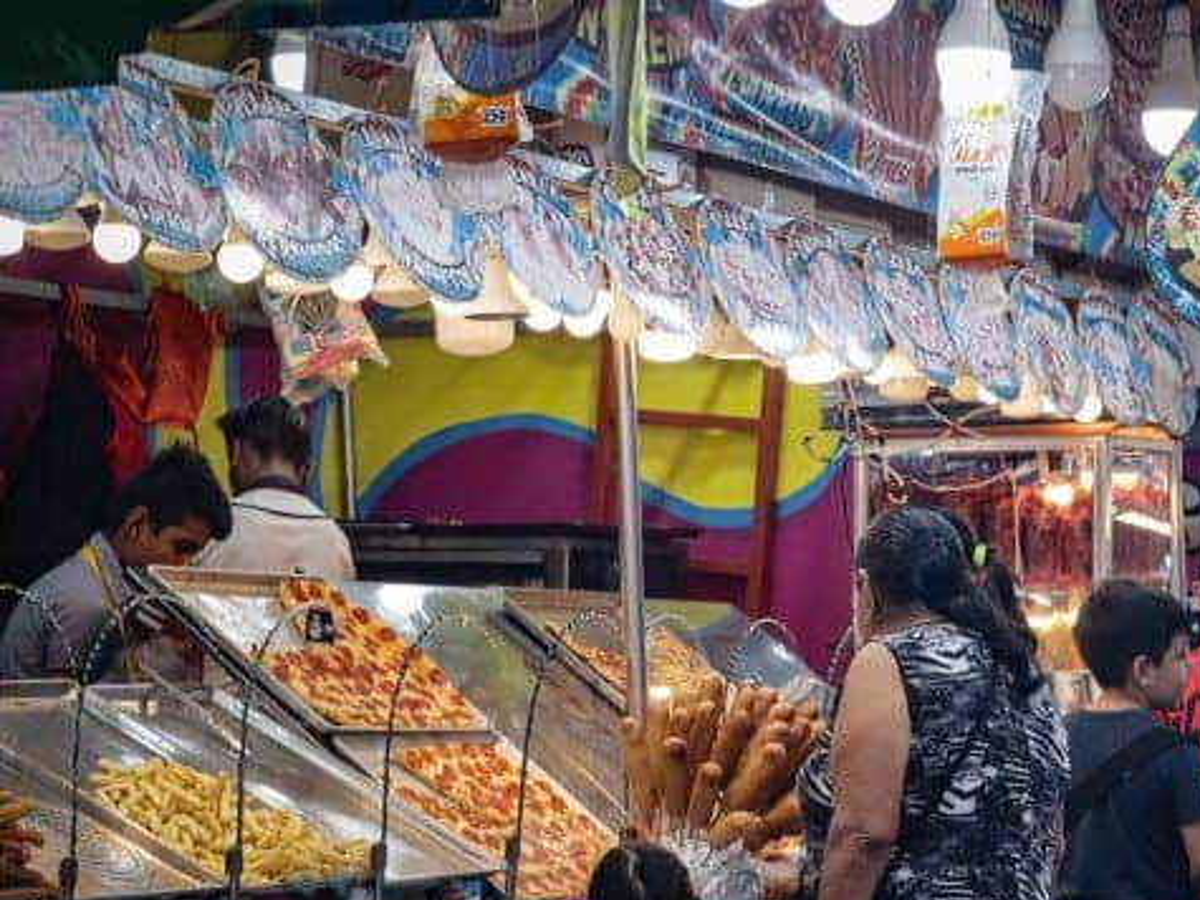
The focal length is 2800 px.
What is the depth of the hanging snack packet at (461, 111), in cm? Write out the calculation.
Edge pixels: (430, 43), (431, 152)
True size ≈ 23.9 cm
Size in pixels = √((431 − 430)² + (152 − 43)²) = 109 px
Depth = focal length × true size / size in pixels = 2800 × 23.9 / 109 = 613.9 cm
